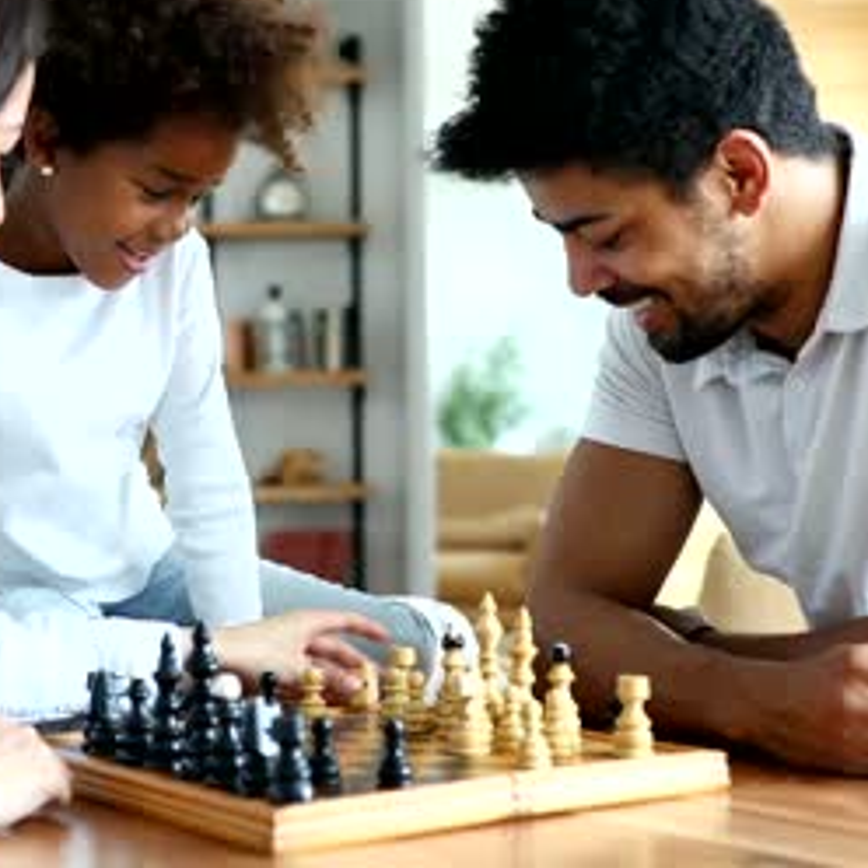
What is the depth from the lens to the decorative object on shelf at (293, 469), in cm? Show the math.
Opposite edges: (260, 476), (326, 476)
Real size parallel to the image plane: about 25.1 cm
Size in the image = 326 - 260 = 66 px
Focal length: about 1990 px
Depth = focal length * real size / size in the image = 1990 * 25.1 / 66 = 756.8 cm
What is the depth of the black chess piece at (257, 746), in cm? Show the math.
Opposite edges: (258, 694), (256, 797)
Real size parallel to the image plane: about 7.2 cm
Size in the image = sqrt((258 - 256)^2 + (797 - 694)^2) = 103 px
Depth = focal length * real size / size in the image = 1990 * 7.2 / 103 = 139.1 cm
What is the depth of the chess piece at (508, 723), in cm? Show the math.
Opposite edges: (508, 684), (508, 754)
Real size parallel to the image plane: about 5.3 cm
Size in the image = 754 - 684 = 70 px
Depth = focal length * real size / size in the image = 1990 * 5.3 / 70 = 150.7 cm
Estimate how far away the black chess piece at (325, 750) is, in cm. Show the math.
Opposite edges: (318, 716), (329, 794)
Real size parallel to the image plane: about 5.5 cm
Size in the image = sqrt((329 - 318)^2 + (794 - 716)^2) = 79 px
Depth = focal length * real size / size in the image = 1990 * 5.5 / 79 = 138.5 cm
